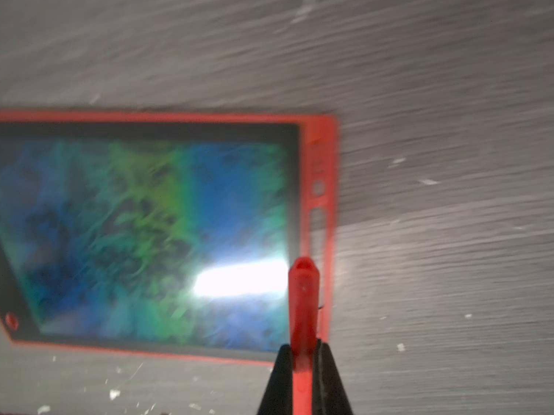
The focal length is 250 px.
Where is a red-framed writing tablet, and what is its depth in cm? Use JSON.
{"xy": [138, 237], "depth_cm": 13.9}
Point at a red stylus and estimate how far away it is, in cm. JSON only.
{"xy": [301, 297], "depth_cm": 8.0}
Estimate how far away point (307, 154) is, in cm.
11.6
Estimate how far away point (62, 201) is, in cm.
13.5
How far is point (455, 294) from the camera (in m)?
0.136
